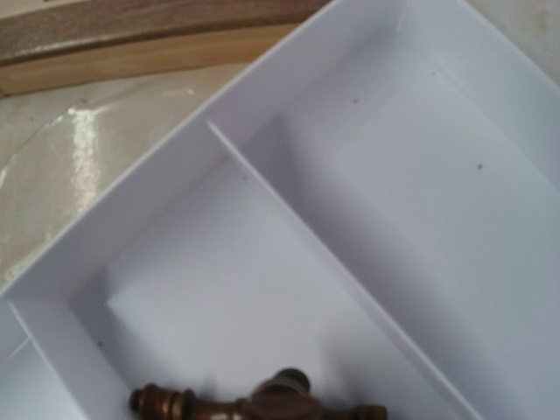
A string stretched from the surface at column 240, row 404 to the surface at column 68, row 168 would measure 4.2 inches.
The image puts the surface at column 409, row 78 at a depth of 6.0 inches.
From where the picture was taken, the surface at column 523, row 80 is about 4.8 inches away.
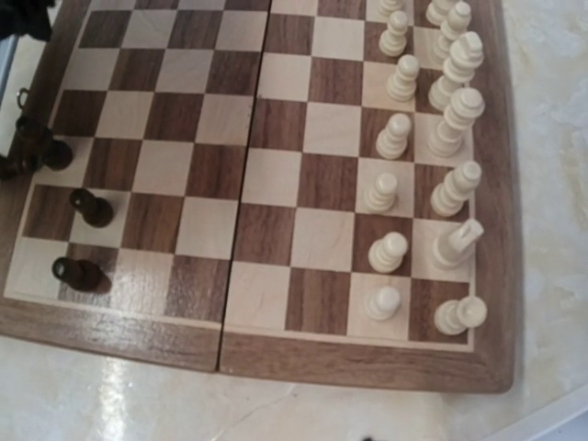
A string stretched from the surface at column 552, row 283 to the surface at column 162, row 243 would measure 8.5 inches.
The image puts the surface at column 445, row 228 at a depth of 9.1 inches.
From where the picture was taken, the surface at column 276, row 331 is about 8.6 inches away.
